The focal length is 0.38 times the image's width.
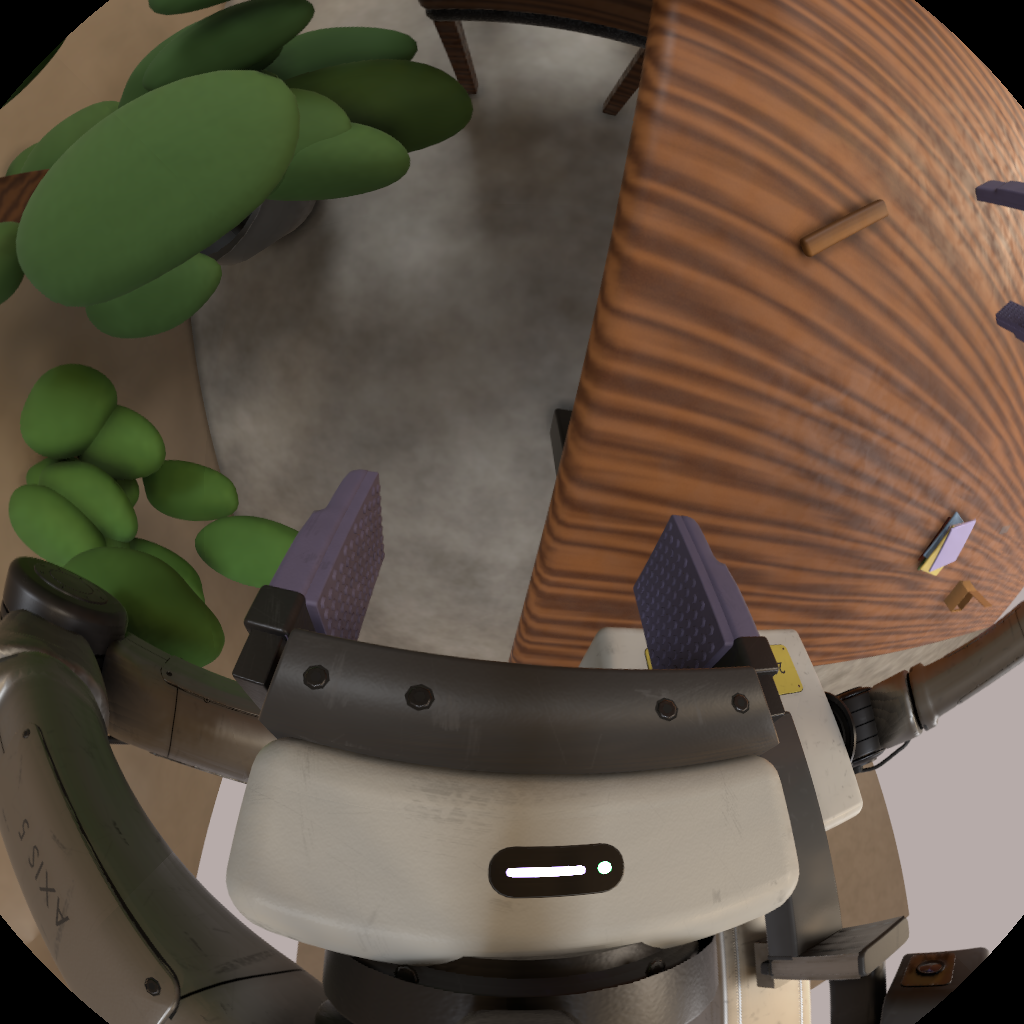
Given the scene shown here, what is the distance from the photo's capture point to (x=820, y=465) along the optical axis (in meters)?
0.423

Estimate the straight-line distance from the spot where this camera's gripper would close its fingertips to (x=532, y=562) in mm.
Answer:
1521

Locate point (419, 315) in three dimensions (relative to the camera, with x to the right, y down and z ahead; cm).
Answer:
(-27.3, -57.9, 103.8)

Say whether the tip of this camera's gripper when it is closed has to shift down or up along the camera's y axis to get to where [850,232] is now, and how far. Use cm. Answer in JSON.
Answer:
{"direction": "up", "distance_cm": 30.7}

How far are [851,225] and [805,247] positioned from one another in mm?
79

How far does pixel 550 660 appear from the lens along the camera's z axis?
690 millimetres

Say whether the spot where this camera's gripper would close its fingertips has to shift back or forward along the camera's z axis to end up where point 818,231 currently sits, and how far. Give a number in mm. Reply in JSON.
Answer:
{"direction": "forward", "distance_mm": 110}

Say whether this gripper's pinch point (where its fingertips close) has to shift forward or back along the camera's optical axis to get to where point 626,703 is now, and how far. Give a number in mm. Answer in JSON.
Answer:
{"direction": "back", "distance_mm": 70}

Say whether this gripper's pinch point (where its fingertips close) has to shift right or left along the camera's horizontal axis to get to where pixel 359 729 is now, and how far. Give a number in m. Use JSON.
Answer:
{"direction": "left", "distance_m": 0.026}

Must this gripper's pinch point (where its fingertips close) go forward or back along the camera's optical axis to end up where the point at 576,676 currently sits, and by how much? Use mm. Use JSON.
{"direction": "back", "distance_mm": 66}

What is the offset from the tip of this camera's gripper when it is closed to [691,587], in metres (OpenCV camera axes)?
(0.048, 0.013, -0.028)

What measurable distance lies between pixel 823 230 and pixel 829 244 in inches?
0.65

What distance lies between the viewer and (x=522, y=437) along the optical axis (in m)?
1.286

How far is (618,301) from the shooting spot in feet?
1.077

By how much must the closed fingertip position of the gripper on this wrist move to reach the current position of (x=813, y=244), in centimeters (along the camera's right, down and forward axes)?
(30.5, -28.2, 11.8)

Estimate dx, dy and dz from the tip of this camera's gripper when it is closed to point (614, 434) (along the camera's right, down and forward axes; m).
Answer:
(0.109, -0.093, 0.283)

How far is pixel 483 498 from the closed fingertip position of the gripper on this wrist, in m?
1.314

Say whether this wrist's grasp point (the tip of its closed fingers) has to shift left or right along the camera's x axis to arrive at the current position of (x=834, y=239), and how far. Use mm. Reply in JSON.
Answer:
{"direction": "right", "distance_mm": 335}

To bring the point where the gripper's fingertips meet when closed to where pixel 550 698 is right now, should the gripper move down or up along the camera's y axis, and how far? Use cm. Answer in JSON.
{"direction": "down", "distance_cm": 2.3}

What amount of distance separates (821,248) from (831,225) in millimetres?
34
